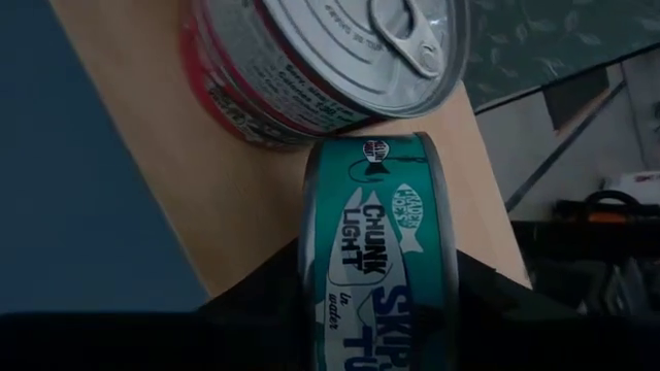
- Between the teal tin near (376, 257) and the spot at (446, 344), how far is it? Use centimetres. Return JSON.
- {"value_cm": 2.3}
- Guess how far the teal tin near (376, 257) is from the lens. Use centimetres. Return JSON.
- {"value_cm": 7.1}
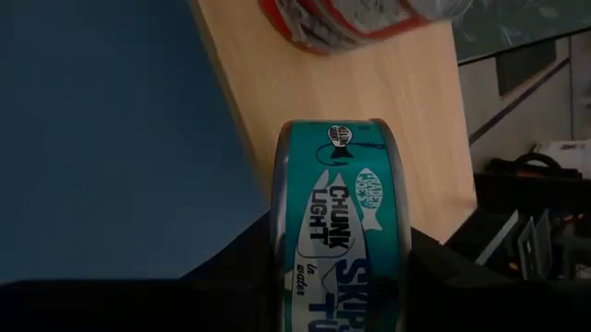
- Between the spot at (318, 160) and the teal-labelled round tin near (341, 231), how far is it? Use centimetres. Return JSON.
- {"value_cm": 2.0}
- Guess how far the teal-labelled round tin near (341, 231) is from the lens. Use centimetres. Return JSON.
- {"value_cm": 7.2}
